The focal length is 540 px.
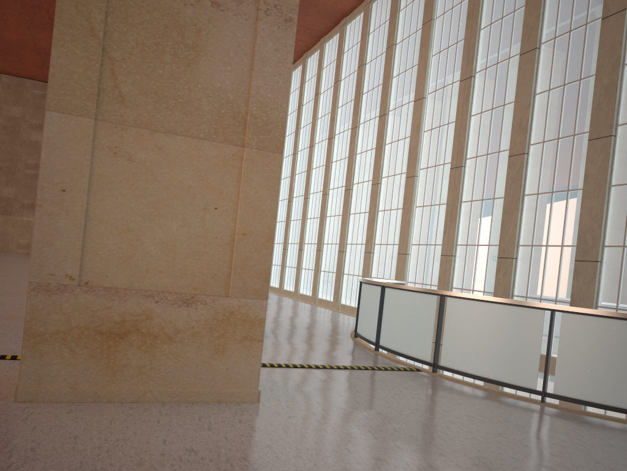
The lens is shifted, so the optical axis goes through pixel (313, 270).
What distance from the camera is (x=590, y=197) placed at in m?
15.5

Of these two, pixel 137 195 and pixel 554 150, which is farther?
pixel 554 150

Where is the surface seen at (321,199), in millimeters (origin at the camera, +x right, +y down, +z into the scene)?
(520, -4525, 34072)

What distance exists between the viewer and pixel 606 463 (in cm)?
655

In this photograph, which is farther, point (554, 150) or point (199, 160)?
point (554, 150)

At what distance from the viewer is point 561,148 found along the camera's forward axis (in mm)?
16799

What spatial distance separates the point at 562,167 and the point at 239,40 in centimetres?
1275

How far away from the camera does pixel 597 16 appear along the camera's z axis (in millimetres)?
16000

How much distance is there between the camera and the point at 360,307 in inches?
612

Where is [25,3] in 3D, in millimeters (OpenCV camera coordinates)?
(-19281, -17847, 36264)

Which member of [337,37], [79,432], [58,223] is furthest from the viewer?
[337,37]

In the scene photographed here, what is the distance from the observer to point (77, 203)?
6.68 meters

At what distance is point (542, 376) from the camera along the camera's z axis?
16651 mm

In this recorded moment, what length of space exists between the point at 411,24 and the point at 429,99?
4.70m

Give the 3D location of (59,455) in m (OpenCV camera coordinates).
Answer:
(-2.37, 1.72, 5.05)

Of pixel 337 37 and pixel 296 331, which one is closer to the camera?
pixel 296 331

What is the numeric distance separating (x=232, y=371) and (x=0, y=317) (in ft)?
27.1

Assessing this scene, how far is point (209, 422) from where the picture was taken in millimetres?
6506

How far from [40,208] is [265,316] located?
3172 millimetres

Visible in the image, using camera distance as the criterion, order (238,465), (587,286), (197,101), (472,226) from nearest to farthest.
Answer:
(238,465), (197,101), (587,286), (472,226)

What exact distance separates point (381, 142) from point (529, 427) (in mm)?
21374

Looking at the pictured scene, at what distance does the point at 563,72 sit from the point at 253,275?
14.3 m

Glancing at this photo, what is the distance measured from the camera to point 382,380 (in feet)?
33.4
